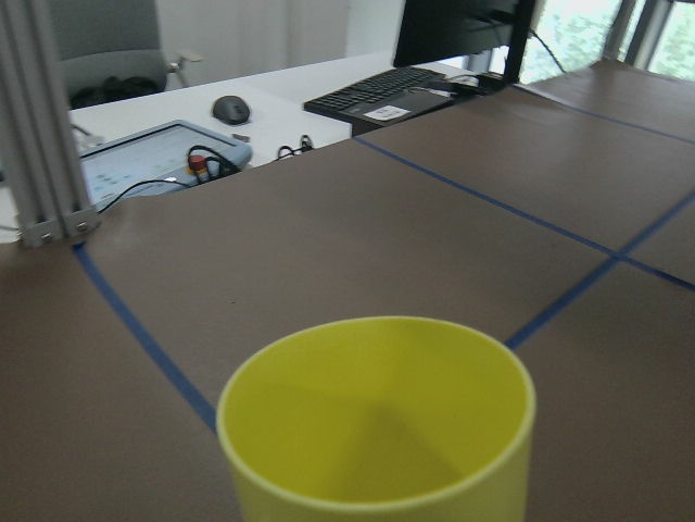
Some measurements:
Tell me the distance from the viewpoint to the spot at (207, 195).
The spot at (207, 195) sits about 58.6 centimeters away.
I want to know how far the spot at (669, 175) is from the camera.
It's 72.2 centimeters away.
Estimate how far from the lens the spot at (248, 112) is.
Close to 103.3 centimeters.
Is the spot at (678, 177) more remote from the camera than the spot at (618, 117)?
no
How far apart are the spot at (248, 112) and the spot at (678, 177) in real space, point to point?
Somewhere around 76.9 centimeters.
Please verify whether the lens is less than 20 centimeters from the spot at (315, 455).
yes
